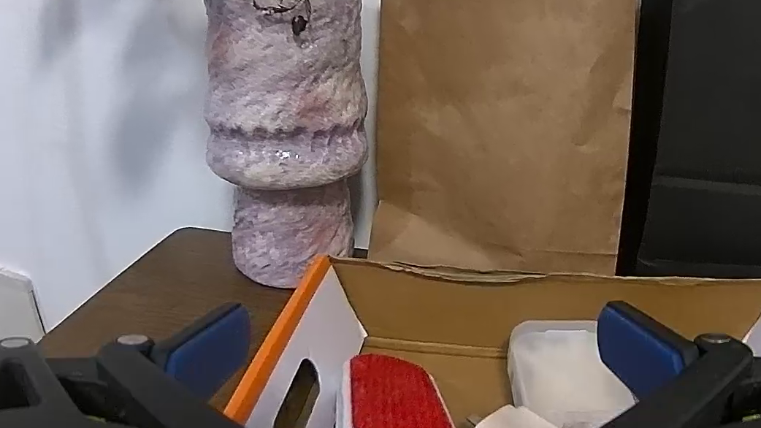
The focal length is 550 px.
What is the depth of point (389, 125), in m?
0.461
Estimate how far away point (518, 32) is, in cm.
40.5
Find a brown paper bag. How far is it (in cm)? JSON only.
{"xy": [502, 111], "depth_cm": 41.7}
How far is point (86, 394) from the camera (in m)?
0.078
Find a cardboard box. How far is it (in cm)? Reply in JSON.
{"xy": [442, 318], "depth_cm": 36.5}
